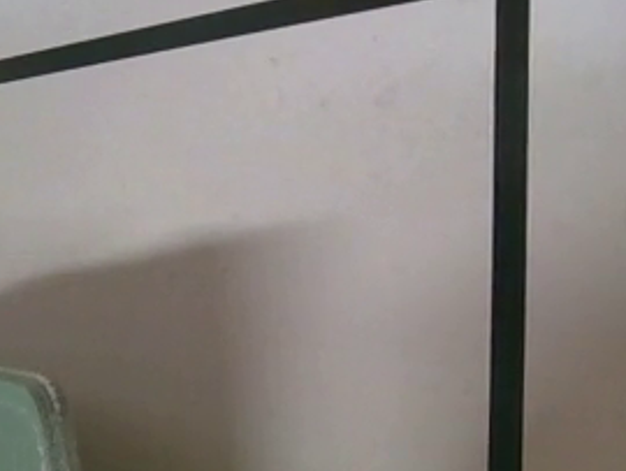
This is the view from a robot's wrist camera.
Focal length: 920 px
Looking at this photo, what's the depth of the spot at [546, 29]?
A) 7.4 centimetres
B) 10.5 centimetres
B) 10.5 centimetres
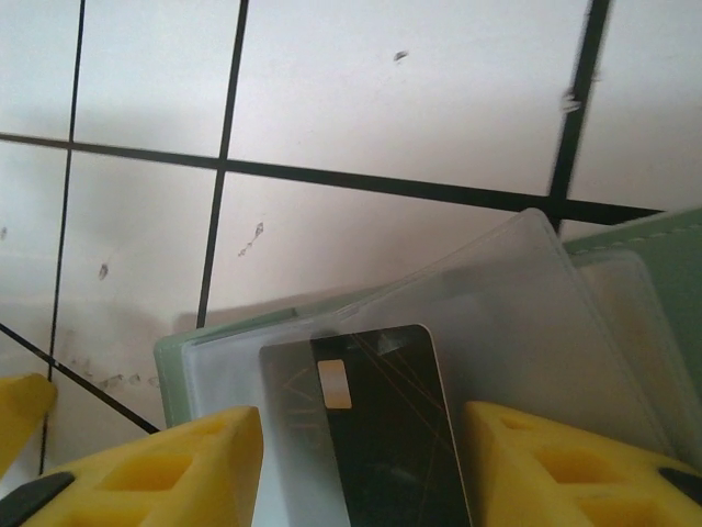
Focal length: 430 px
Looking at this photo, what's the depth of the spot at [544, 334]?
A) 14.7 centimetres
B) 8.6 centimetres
B) 8.6 centimetres
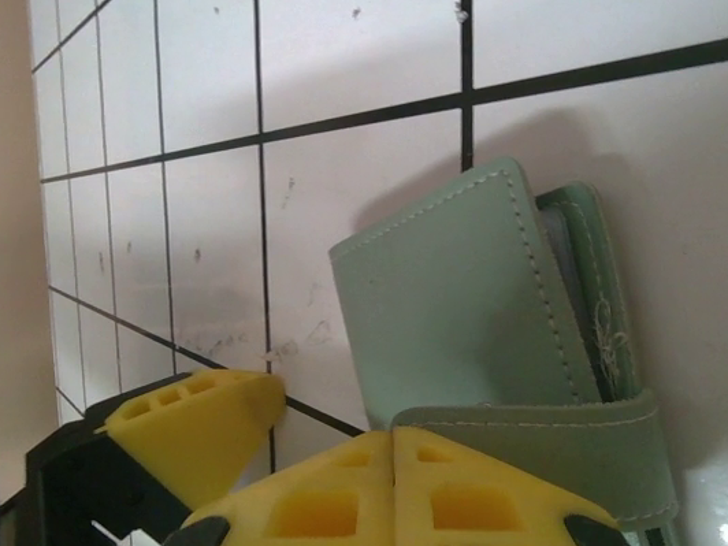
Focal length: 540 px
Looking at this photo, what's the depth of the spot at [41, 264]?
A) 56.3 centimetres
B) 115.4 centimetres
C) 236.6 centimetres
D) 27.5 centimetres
A) 56.3 centimetres
